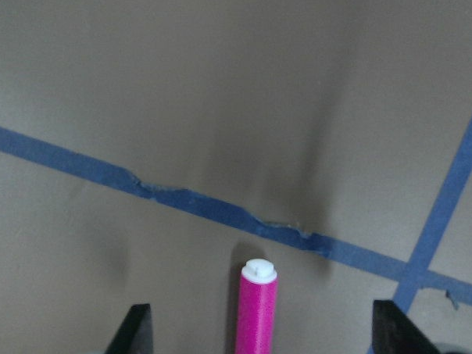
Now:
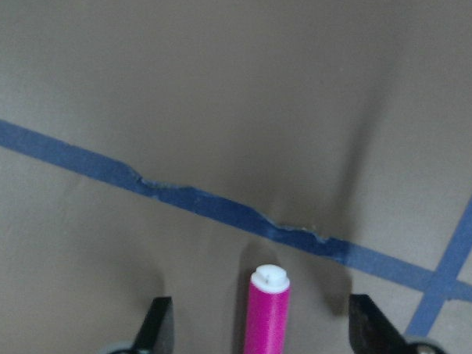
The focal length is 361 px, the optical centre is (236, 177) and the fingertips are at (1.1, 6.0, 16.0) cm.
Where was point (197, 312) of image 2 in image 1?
[192, 305]
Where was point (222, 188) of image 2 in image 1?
[213, 190]
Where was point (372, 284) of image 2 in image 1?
[351, 274]
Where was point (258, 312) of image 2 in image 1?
[249, 302]
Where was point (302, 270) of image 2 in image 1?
[288, 263]
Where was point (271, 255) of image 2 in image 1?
[259, 250]
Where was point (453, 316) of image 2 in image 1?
[426, 303]
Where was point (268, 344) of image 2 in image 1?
[259, 332]
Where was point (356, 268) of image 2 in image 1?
[337, 260]
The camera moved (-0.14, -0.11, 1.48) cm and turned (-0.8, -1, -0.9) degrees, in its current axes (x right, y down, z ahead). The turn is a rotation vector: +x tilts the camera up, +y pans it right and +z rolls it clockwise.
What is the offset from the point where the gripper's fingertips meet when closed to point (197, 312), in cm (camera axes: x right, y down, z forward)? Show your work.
In image 1: (192, 305)
Lens distortion: small
Without the rotation = (192, 305) rotated by (0.8, 1, 0.9) degrees = (197, 298)
Parallax in y = 298 - 312 = -14 px
Pixels from centre = 298 - 177 = 121 px
Depth = (focal length * move down - pixels from centre * move ahead) / parallax = (361 * (-0.11) - 121 * 1.48) / (-14) = (-39.71 - 179.08) / (-14) = -218.79 / (-14) = 15.6 cm
Right of the camera = (x - centre x) * depth / focal length = (197 - 236) * 15.6 / 361 = -1.7 cm
Down from the camera = (y - centre y) * depth / focal length = (312 - 177) * 15.6 / 361 = 5.8 cm
From the fingertips = (right, down, depth) - fingertips = (-1.7, 5.8, 15.6) - (1.1, 6.0, 16.0) = (-2.8, -0.2, -0.4) cm
Is that point where the fingertips would close? maybe
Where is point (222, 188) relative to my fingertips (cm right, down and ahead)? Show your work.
In image 1: (213, 190)
Lens distortion: small
Without the rotation = (213, 190) rotated by (0.8, 1, 0.9) degrees = (219, 185)
Parallax in x = 219 - 222 = -3 px, too small to triangulate
Estimated depth ≈ 14.3 cm
Right of the camera = (x - centre x) * depth / focal length = (222 - 236) * 14.3 / 361 = -0.6 cm
Down from the camera = (y - centre y) * depth / focal length = (188 - 177) * 14.3 / 361 = 0.4 cm
From the fingertips = (right, down, depth) - fingertips = (-0.6, 0.4, 14.3) - (1.1, 6.0, 16.0) = (-1.7, -5.6, -1.7) cm
Is that point where the fingertips would close? no
